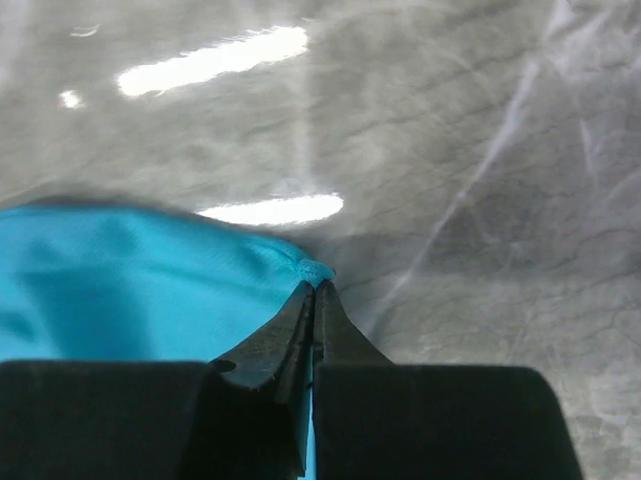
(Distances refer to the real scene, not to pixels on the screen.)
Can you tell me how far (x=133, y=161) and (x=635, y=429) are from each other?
225mm

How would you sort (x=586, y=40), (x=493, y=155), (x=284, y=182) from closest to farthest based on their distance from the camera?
(x=586, y=40), (x=493, y=155), (x=284, y=182)

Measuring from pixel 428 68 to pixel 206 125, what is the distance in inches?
3.06

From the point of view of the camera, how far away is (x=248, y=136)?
0.473ft

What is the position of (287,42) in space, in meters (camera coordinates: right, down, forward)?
(-0.010, -0.060, 0.126)

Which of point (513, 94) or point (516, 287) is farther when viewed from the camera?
point (516, 287)

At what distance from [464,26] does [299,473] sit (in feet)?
0.38

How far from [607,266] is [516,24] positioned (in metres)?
0.08

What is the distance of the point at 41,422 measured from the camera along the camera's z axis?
3.2cm

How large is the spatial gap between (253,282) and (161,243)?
0.136ft

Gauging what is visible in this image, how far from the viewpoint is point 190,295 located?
0.18m

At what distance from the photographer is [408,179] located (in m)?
0.14

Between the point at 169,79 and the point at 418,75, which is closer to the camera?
the point at 418,75

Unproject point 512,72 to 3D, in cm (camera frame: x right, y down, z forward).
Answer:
(5.4, -4.7, 11.3)

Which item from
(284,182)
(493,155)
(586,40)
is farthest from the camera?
(284,182)

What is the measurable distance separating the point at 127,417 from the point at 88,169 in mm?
167

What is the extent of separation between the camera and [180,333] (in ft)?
0.65

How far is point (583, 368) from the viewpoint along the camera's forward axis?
152 mm

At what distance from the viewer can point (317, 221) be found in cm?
15.3

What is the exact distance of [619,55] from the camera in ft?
0.34

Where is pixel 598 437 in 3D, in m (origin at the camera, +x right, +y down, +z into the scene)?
(0.115, 0.082, 0.166)

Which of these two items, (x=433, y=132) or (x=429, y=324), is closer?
(x=433, y=132)

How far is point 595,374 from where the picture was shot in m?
0.15
